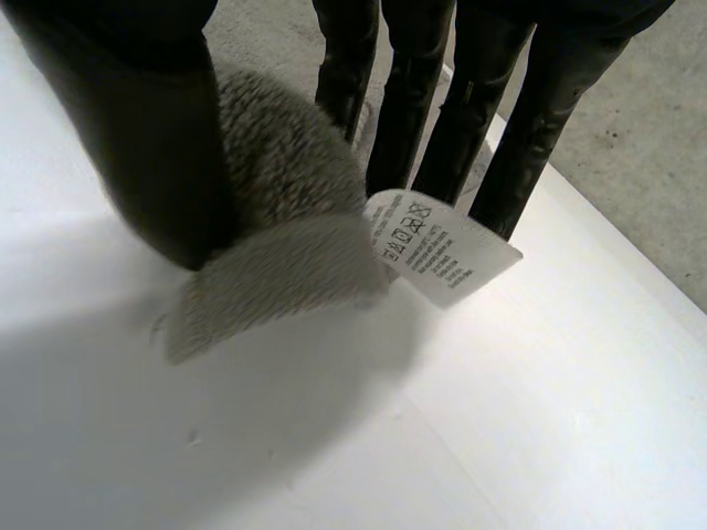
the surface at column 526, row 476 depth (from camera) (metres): 0.148
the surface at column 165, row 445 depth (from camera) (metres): 0.094
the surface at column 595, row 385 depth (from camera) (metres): 0.219
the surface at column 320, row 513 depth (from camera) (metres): 0.101
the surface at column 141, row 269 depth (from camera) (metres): 0.120
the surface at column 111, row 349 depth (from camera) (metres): 0.101
